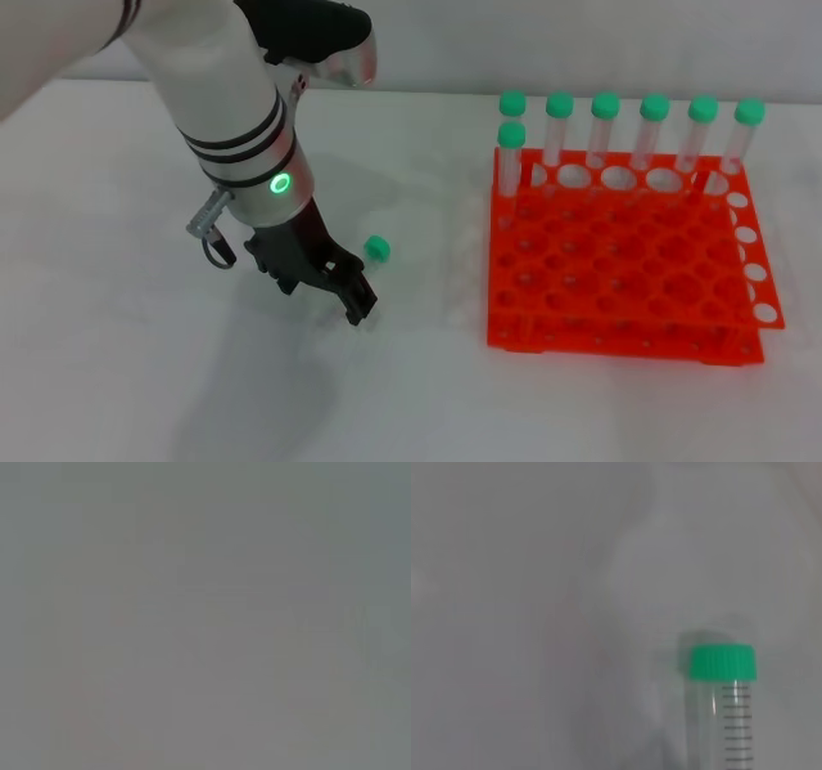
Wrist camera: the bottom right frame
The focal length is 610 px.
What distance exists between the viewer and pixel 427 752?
190 millimetres

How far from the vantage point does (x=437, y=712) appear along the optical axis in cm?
19.2

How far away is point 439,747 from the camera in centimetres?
19.1

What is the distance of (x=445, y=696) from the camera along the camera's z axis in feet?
0.635
